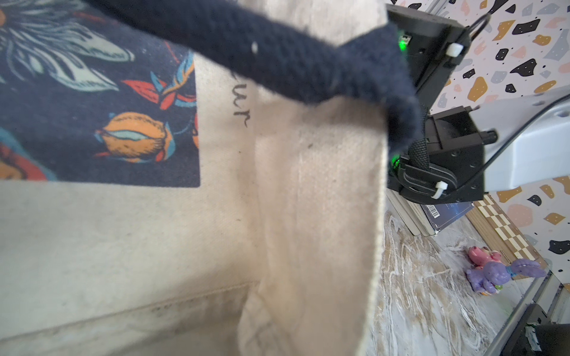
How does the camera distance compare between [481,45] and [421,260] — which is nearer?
[421,260]

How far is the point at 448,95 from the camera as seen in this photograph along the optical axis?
2.174 ft

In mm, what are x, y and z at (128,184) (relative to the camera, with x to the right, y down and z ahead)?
(-72, -1, 95)

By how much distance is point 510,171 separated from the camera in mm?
151

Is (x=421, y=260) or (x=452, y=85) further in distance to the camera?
(x=452, y=85)

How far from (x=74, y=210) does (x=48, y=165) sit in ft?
0.075

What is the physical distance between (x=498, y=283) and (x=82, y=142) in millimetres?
528

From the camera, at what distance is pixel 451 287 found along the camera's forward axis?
12.95 inches

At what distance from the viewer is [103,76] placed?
0.107m

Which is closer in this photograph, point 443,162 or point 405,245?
point 443,162

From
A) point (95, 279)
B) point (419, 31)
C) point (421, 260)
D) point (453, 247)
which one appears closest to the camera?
point (95, 279)

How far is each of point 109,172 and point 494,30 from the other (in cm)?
91.7

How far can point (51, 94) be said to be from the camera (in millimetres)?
94

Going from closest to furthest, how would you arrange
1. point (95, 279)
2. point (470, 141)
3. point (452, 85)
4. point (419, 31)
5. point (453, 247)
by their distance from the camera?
point (95, 279) < point (419, 31) < point (470, 141) < point (453, 247) < point (452, 85)

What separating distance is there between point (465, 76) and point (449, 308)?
0.665 metres

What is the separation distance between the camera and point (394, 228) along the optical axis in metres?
0.346

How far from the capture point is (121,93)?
0.107 meters

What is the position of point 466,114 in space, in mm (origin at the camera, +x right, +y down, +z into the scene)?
(165, -60, 179)

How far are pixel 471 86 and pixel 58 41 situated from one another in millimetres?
889

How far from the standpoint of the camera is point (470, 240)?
1.421 feet

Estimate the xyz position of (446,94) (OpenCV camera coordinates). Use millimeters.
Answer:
(548, -285, 666)

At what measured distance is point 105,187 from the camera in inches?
3.57

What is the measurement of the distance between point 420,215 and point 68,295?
41.4 centimetres
